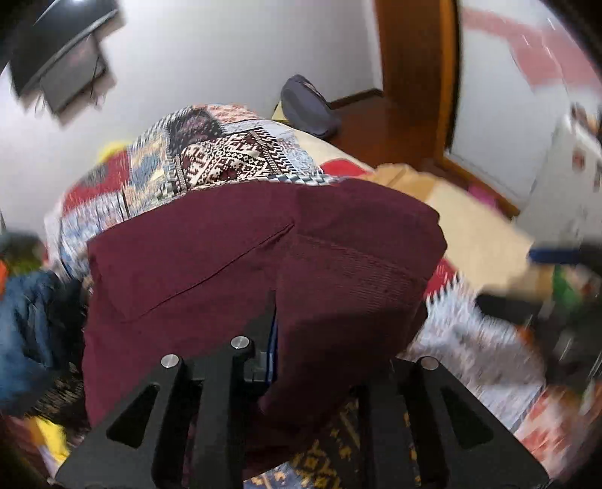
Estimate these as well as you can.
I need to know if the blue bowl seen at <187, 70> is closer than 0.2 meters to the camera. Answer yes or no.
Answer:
Not in view.
Quick check: how far is the patterned bedspread seen at <233, 154> from the spot at <346, 108>, in meters? Digits only.
Answer:
1.559
